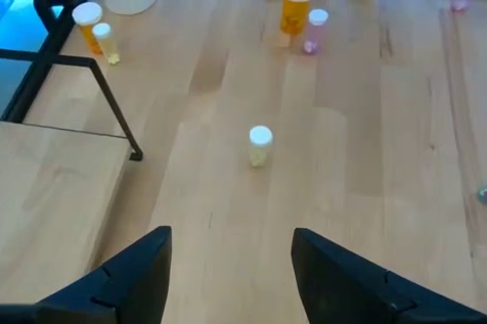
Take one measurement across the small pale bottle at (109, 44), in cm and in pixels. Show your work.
Real size ≈ 6.2 cm
Edge pixels: (99, 23), (117, 61)
Size in the image = √((117 - 99)² + (61 - 23)²) = 42 px
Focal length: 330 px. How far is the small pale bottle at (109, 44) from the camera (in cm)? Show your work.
Distance from the camera = focal length × real size / size in the image = 330 × 6.2 / 42 = 48.7 cm
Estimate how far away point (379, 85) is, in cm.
49.0
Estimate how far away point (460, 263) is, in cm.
37.3
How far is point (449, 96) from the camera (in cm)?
47.2
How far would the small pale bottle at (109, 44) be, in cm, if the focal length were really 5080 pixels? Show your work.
Distance from the camera = focal length × real size / size in the image = 5080 × 6.2 / 42 = 749.9 cm
